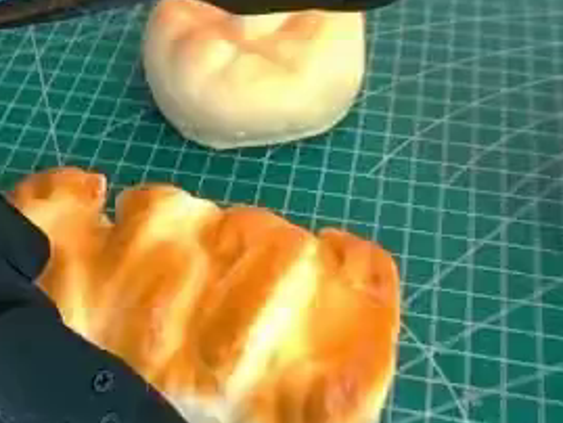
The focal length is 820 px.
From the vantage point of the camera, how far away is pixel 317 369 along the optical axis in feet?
0.622

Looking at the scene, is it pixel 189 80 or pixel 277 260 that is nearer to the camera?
pixel 277 260

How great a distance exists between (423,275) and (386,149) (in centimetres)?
5.0

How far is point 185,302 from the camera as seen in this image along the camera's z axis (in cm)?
19.5

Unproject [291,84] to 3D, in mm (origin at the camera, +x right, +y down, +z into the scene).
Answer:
(3, -40, 256)

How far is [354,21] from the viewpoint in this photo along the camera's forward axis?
0.269m

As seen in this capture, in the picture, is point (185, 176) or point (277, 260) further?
point (185, 176)

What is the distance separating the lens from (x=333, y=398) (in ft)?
0.612

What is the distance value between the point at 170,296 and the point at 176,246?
1.5 centimetres

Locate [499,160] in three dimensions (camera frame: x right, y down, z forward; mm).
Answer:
(72, -17, 276)

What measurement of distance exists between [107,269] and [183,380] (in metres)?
0.034

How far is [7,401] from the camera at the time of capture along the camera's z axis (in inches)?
3.37

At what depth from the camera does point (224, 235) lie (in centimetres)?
20.9

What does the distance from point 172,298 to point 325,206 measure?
8.2 centimetres

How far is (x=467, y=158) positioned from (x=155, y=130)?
0.106 metres

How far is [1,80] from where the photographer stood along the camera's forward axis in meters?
0.297

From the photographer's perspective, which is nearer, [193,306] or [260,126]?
[193,306]

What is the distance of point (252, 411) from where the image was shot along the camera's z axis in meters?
0.190

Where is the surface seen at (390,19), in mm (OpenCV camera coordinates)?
(43, -75, 319)

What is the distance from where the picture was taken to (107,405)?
3.80 inches
